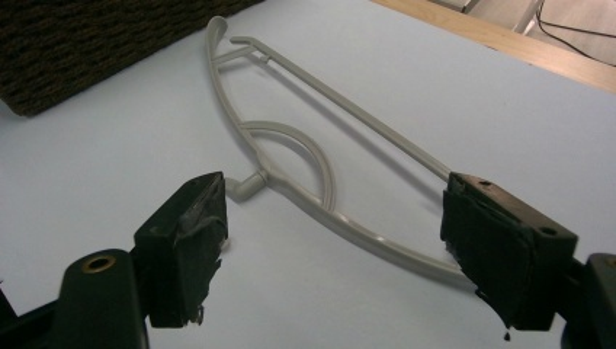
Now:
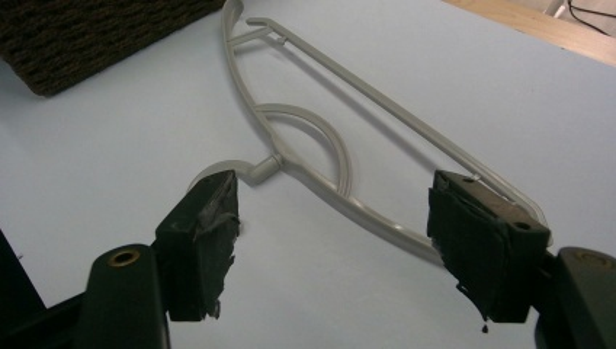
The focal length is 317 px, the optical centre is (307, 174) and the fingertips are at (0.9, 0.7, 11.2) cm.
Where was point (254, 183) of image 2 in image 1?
[240, 200]
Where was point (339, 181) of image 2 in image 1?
[323, 195]
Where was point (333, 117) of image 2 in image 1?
[317, 133]
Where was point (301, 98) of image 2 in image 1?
[285, 115]
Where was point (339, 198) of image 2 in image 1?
[324, 213]
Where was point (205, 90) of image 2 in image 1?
[190, 109]
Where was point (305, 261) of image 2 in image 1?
[292, 275]
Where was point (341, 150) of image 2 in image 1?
[325, 165]
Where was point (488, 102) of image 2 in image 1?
[464, 116]
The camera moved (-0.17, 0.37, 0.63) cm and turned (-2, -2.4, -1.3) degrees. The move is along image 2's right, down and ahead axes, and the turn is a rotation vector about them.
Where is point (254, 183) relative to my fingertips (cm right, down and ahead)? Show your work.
Same point in image 1: (240, 200)
Lens distortion: small
Corrected for the turn = (240, 200) rotated by (2, 2.4, 1.3) degrees = (253, 187)
Parallax in y = 187 - 183 = 4 px, too small to triangulate
Estimated depth: about 25.6 cm
Right of the camera = (x - centre x) * depth / focal length = (254 - 307) * 25.6 / 317 = -4.3 cm
Down from the camera = (y - centre y) * depth / focal length = (183 - 174) * 25.6 / 317 = 0.7 cm
From the fingertips = (right, down, depth) - fingertips = (-4.3, 0.7, 25.6) - (0.9, 0.7, 11.2) = (-5.2, 0.0, 14.4) cm
Would closing now pinch that exact spot? no
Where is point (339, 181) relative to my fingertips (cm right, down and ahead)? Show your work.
Same point in image 1: (323, 195)
Lens distortion: small
Corrected for the turn = (323, 195) rotated by (2, 2.4, 1.3) degrees = (336, 184)
Parallax in x = 336 - 339 = -3 px, too small to triangulate
Estimated depth: about 25.6 cm
Right of the camera = (x - centre x) * depth / focal length = (339 - 307) * 25.6 / 317 = 2.6 cm
Down from the camera = (y - centre y) * depth / focal length = (181 - 174) * 25.6 / 317 = 0.6 cm
From the fingertips = (right, down, depth) - fingertips = (2.6, 0.6, 25.6) - (0.9, 0.7, 11.2) = (1.7, -0.1, 14.4) cm
Would closing now pinch that exact spot? no
